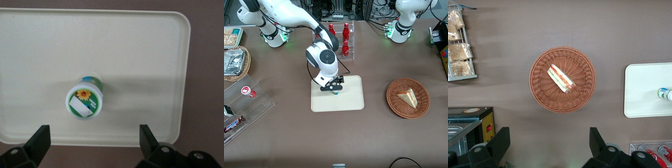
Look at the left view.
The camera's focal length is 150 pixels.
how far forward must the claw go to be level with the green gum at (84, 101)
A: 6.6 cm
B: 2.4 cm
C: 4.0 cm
A

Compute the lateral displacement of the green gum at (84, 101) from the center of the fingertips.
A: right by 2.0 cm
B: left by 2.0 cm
B

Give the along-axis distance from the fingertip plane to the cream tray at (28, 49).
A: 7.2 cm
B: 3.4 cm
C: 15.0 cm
C

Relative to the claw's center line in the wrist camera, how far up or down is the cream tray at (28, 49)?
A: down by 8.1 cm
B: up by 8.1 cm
B

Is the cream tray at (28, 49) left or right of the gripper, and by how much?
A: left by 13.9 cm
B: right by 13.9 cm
A

